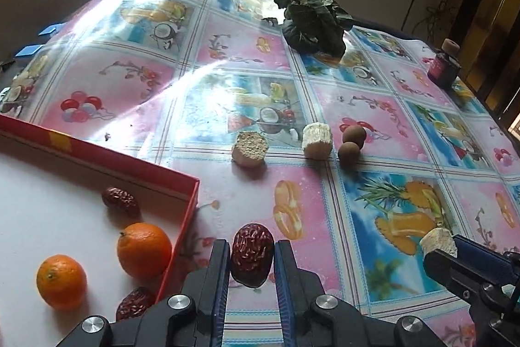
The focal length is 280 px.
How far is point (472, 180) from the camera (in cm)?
27.9
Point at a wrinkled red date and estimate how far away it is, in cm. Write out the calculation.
Position in the image: (252, 252)
Edge pixels: (249, 287), (254, 223)
Size in the image = sqrt((254 - 249)**2 + (287 - 223)**2) = 64 px
Real size ~ 2.9 cm
Depth = focal length * real size / size in the image = 280 * 2.9 / 64 = 12.7 cm
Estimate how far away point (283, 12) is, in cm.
47.7
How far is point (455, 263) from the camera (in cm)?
12.5
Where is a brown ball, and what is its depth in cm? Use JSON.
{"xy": [354, 133], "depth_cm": 25.5}
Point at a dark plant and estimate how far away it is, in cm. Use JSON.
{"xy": [316, 24], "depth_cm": 38.6}
